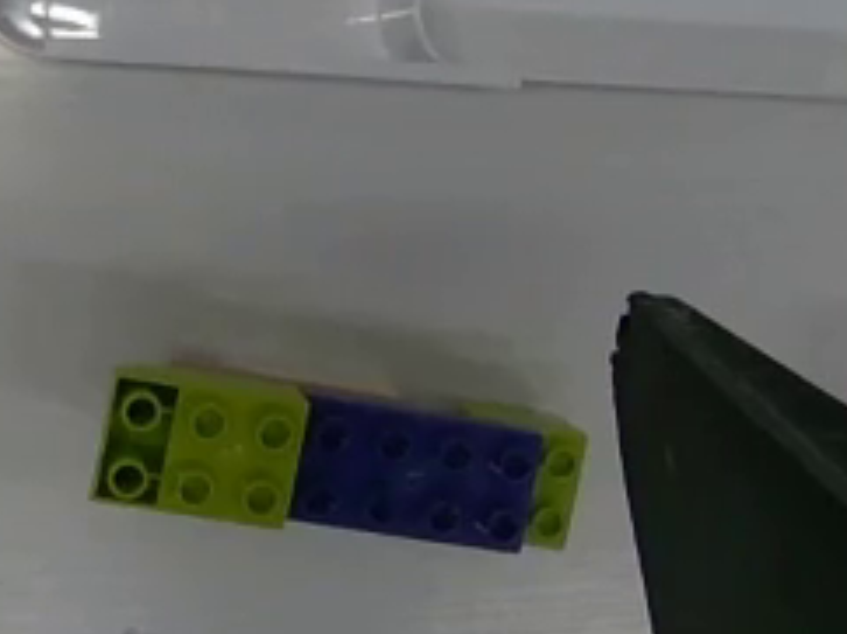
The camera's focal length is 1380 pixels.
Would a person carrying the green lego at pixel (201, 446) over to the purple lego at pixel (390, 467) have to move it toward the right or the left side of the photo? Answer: Right
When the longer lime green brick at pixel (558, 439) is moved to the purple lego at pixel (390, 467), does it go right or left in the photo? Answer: Left
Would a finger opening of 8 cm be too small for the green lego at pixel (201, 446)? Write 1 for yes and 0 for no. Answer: 0
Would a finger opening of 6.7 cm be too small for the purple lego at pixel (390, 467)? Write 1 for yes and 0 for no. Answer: 0
